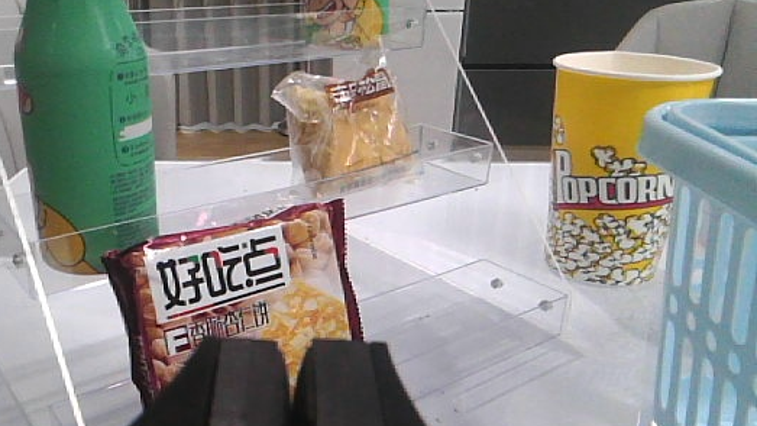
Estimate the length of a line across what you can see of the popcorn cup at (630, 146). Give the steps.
Actual span ≈ 19.3 cm
Edges: (620, 284), (638, 54)
Span in pixels = sqrt((638 - 620)^2 + (284 - 54)^2) = 231 px
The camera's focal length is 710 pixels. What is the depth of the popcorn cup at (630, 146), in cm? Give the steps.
Depth = focal length * actual span / span in pixels = 710 * 19.3 / 231 = 59.3 cm
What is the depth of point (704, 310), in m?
0.341
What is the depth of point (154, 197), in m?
0.396
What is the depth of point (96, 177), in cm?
36.3
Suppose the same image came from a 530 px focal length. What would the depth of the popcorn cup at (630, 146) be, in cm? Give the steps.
Depth = focal length * actual span / span in pixels = 530 * 19.3 / 231 = 44.3 cm
